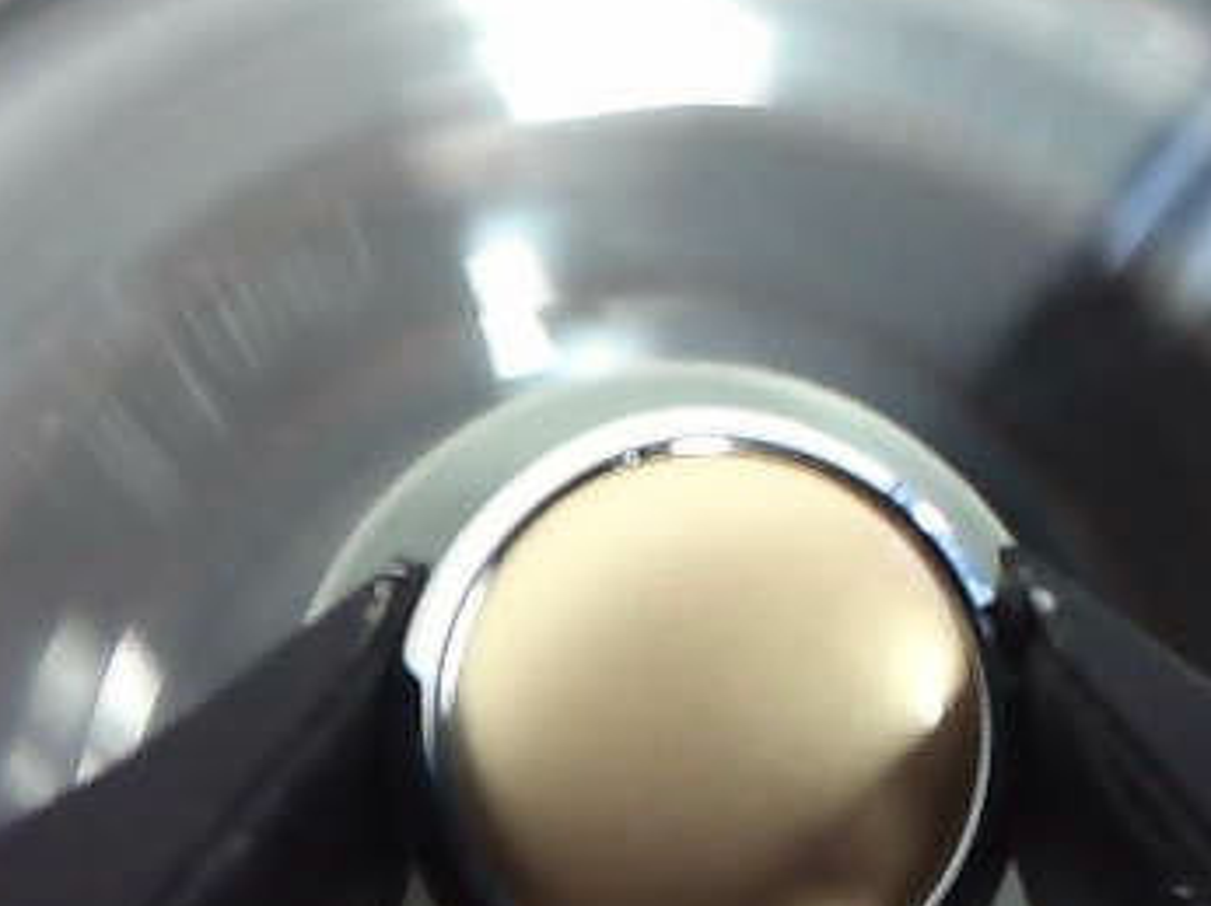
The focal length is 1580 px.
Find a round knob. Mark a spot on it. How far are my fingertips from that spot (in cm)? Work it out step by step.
Where the fingertips would meet: at (707, 606), depth ≈ 13.3 cm
Round knob: at (719, 757), depth ≈ 10.7 cm
Ahead = object depth - fingertip depth = 10.7 - 13.3 = -2.6 cm
Right of the fingertips ≈ 0.1 cm
Down from the fingertips ≈ 0.5 cm
Straight-line distance = √(ahead² + right² + down²) = √((-2.6)² + 0.1² + 0.5²) = 2.6 cm
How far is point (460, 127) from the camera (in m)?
0.202
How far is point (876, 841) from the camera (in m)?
0.106
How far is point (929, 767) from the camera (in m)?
0.107
